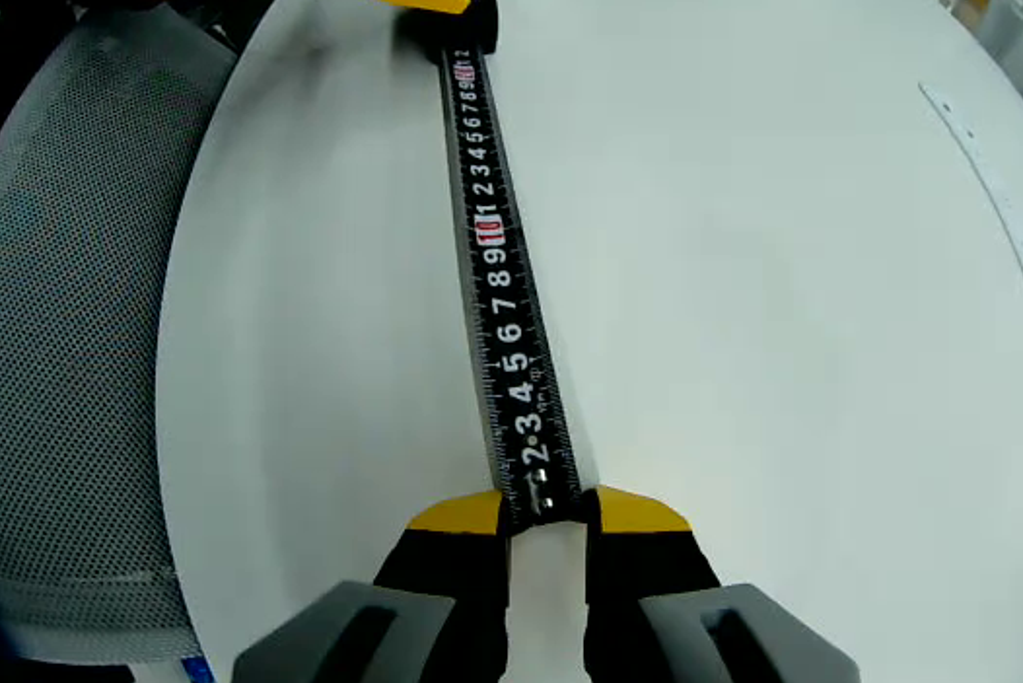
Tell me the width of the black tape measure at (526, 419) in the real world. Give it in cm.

2.2 centimeters

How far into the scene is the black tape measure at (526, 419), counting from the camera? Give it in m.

0.115 meters

